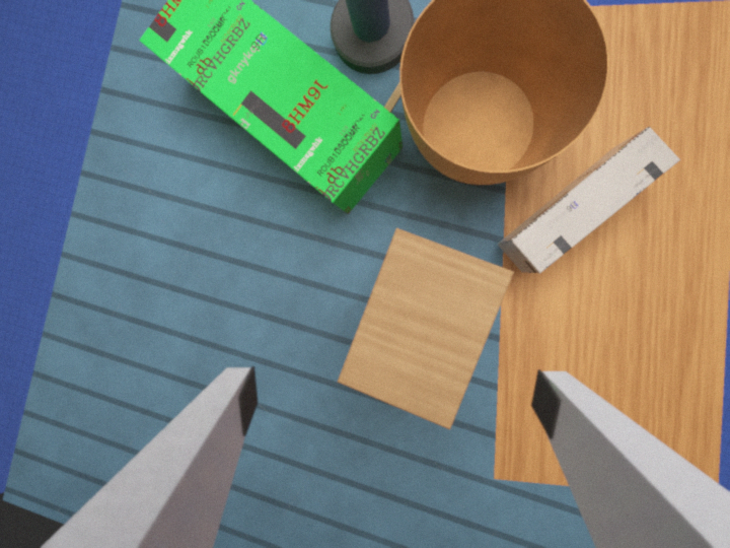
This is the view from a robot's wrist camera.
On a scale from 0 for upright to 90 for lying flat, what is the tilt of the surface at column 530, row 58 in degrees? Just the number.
13
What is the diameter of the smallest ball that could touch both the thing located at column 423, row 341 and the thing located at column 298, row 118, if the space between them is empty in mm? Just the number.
73
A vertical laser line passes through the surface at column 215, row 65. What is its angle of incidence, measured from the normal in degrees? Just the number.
0
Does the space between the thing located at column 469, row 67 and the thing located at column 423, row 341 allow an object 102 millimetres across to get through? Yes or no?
No.
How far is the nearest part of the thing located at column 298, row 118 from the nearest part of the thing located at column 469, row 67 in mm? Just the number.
5
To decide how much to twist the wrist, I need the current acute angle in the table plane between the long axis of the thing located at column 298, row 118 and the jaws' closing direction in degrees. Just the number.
39
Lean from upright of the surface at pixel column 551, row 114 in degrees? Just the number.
14
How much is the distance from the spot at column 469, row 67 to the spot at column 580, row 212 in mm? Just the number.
193
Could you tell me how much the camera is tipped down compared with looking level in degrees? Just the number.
83
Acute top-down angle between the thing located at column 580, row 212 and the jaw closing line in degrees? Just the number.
41
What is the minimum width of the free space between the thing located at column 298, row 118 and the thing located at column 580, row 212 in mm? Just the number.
146
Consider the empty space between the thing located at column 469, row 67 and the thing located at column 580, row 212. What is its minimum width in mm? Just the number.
35
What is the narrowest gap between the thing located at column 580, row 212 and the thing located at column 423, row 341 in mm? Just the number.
42
